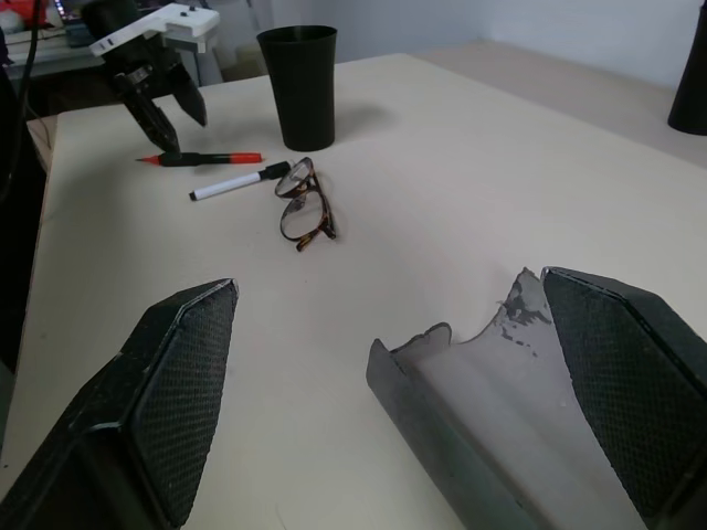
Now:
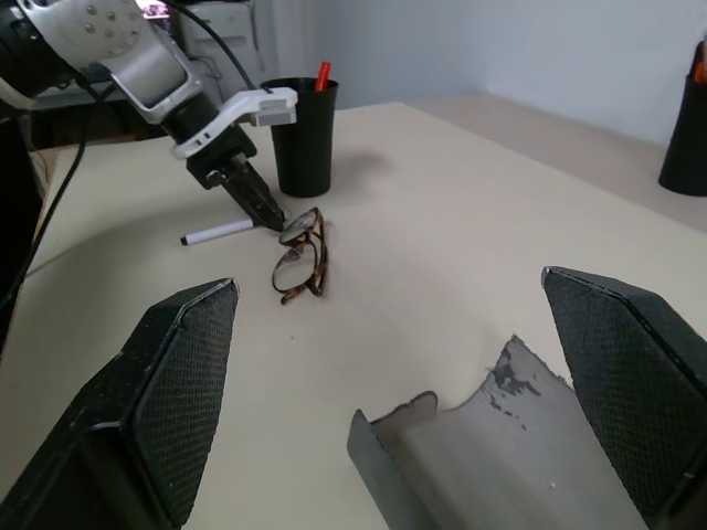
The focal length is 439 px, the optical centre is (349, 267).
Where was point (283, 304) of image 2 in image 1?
[298, 249]
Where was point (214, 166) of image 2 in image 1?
moved
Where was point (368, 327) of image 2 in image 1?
[380, 269]
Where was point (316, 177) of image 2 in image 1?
[320, 130]
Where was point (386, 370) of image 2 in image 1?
[399, 308]
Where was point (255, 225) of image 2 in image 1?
[262, 178]
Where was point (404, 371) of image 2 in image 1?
[417, 308]
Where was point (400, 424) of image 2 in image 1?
[416, 354]
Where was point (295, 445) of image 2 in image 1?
[315, 377]
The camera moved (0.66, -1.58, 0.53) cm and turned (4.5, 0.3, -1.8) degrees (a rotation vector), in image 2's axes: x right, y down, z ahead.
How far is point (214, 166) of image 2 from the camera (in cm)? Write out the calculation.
Same point in image 1: it moved, so can't triangulate
Depth by eye ≈ 39.1 cm
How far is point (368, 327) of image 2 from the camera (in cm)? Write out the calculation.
Same point in image 1: (380, 269)
Lens distortion: small
Without the rotation = (380, 269) rotated by (-4.5, -0.3, 1.8) degrees = (377, 304)
Disparity in y = 304 − 327 = -23 px
Pixels from centre = 304 − 267 = 37 px
Depth = (focal length × move down − pixels from centre × move ahead) ÷ disparity = (439 × (-1.58) − 37 × 0.53) ÷ (-23) = (-693.62 − 19.61) ÷ (-23) = -713.23 ÷ (-23) = 31.0 cm
